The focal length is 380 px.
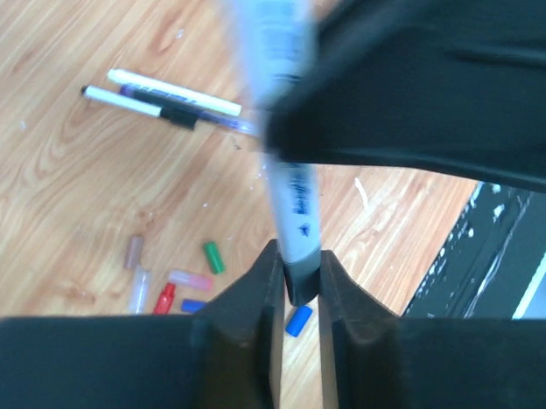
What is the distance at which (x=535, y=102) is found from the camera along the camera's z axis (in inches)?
2.32

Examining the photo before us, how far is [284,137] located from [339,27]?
0.074 feet

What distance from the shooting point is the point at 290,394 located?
376mm

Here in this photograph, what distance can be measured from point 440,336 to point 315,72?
0.156 feet

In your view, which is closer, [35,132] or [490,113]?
[490,113]

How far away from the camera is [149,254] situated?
36.4 centimetres

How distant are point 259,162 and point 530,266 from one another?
1.106ft

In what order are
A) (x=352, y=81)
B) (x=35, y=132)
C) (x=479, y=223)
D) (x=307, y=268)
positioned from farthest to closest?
(x=479, y=223), (x=35, y=132), (x=307, y=268), (x=352, y=81)

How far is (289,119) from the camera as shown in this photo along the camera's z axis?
68 mm

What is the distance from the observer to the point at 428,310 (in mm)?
398

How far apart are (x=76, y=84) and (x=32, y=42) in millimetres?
52

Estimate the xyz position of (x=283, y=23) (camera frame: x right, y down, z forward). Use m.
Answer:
(0.002, -0.030, 0.062)

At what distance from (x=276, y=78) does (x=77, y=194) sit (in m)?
0.341

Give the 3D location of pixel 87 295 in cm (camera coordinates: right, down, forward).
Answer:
(-16.8, 8.3, 35.6)

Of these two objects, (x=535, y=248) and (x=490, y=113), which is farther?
(x=535, y=248)

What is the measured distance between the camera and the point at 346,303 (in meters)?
0.087

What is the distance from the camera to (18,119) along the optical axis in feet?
1.163

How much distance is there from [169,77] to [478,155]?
0.354 meters

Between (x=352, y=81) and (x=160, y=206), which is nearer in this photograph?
(x=352, y=81)

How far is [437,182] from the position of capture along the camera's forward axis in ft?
1.334

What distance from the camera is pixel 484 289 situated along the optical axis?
40.7cm

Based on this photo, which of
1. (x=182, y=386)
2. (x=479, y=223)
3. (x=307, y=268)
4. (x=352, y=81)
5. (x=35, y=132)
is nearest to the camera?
(x=182, y=386)

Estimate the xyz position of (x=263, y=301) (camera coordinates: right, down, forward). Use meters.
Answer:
(-0.002, 0.023, 0.090)
